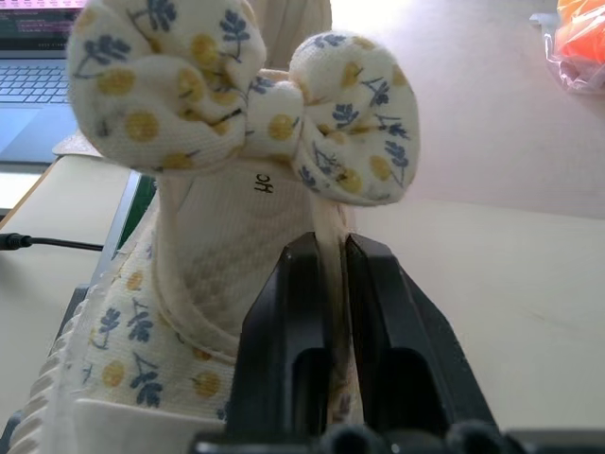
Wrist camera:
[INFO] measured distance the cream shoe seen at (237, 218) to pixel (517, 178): 22 cm.
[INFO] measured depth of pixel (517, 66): 35 cm.
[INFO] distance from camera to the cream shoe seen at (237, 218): 12 cm.
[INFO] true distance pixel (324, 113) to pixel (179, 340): 7 cm.
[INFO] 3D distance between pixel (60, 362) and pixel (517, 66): 41 cm.
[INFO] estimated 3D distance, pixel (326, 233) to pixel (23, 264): 22 cm.
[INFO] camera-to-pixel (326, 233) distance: 9 cm.
